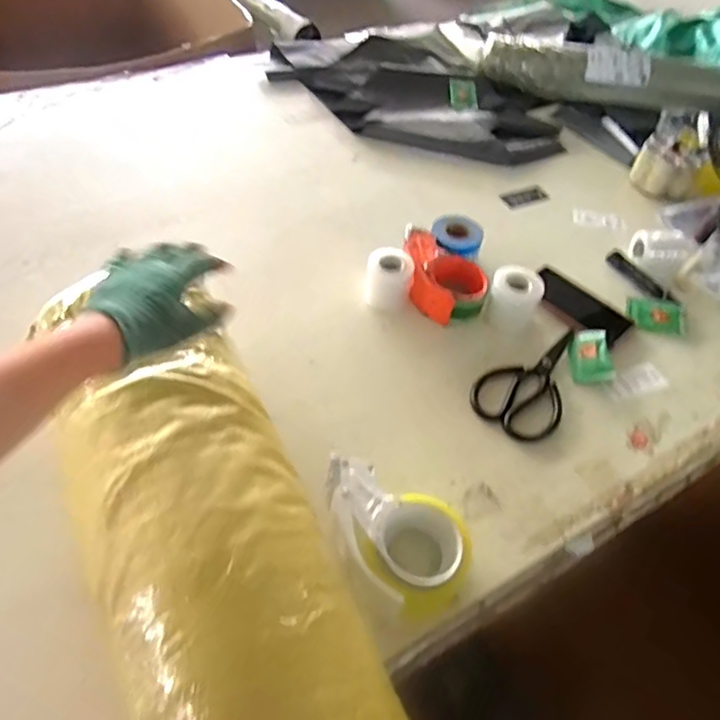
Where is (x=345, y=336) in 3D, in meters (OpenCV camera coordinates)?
(-0.020, -0.032, 0.801)

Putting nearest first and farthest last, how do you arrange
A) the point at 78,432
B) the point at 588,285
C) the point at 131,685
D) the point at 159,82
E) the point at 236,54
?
the point at 131,685 → the point at 78,432 → the point at 588,285 → the point at 159,82 → the point at 236,54

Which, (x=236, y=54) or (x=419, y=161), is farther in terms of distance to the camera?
(x=236, y=54)

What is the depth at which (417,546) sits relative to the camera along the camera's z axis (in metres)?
0.600

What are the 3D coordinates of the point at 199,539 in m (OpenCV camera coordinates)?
(-0.118, 0.132, 0.428)

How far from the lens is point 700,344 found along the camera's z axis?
2.797 feet

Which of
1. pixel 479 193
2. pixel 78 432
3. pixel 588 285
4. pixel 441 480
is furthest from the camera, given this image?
pixel 479 193

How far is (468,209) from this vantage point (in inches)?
39.41

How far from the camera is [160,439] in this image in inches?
18.82

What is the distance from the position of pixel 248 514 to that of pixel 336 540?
0.533 ft

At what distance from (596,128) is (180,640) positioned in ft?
4.145

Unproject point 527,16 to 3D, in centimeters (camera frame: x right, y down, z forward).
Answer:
(45.7, -93.6, 157.8)

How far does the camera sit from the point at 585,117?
125.2 centimetres

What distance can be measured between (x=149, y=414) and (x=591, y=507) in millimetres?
485

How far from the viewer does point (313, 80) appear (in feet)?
3.987

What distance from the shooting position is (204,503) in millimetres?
447

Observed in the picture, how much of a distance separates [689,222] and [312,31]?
3.405 ft

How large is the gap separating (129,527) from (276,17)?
4.869 feet

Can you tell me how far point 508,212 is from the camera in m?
1.016

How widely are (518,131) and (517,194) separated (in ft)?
0.635

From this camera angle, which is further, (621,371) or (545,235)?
(545,235)

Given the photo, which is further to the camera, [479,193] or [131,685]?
[479,193]

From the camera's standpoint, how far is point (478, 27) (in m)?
1.548
